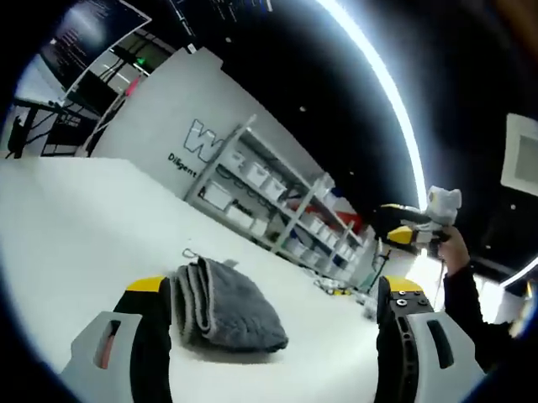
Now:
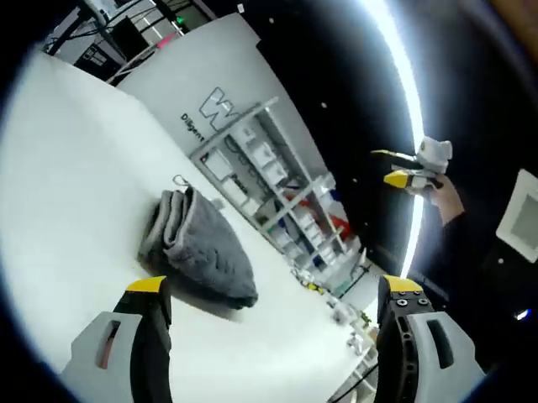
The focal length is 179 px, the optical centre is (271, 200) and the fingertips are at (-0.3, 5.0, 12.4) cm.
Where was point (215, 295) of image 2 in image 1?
[250, 349]
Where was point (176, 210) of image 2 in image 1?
[197, 290]
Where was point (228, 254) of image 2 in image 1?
[253, 313]
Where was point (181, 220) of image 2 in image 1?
[205, 299]
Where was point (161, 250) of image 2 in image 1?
[200, 335]
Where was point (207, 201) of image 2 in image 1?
[220, 266]
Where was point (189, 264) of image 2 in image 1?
[226, 339]
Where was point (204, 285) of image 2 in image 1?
[240, 346]
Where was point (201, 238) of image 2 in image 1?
[228, 311]
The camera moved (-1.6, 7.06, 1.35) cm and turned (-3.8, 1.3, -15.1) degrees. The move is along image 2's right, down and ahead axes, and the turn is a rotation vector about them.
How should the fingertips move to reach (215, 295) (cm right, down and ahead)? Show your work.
In image 1: (250, 349)
Lens distortion: too large to triangulate
Depth by eye ≈ 19.9 cm
Right of the camera ≈ -7.3 cm
Down from the camera ≈ 12.2 cm
Offset = (right, down, depth) − fingertips = (-7.3, 12.2, 19.9) − (-0.3, 5.0, 12.4) = (-7.0, 7.2, 7.5) cm
If I closed now, would that point be between the fingertips? no
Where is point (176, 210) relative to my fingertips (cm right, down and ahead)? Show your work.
In image 1: (197, 290)
Lens distortion: too large to triangulate
Depth by eye ≈ 21.9 cm
Right of the camera ≈ -13.1 cm
Down from the camera ≈ 1.3 cm
Offset = (right, down, depth) − fingertips = (-13.1, 1.3, 21.9) − (-0.3, 5.0, 12.4) = (-12.8, -3.7, 9.5) cm
If I closed now, would that point be between the fingertips? no
